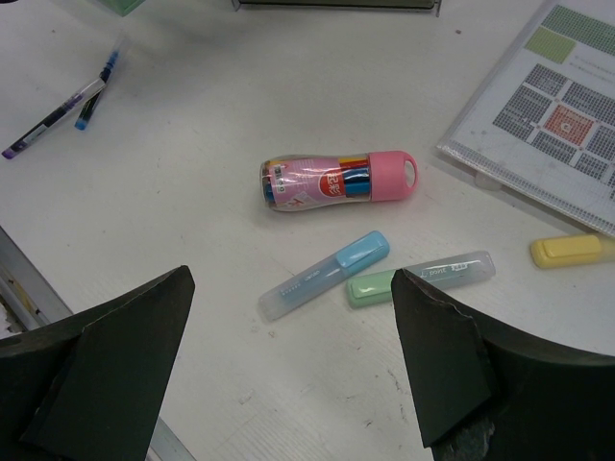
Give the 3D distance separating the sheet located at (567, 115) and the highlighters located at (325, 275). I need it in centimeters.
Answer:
25.9
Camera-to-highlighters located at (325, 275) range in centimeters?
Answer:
31.2
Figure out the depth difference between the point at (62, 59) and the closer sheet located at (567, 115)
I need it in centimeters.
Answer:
15.6
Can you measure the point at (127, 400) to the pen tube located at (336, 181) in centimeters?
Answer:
24.6
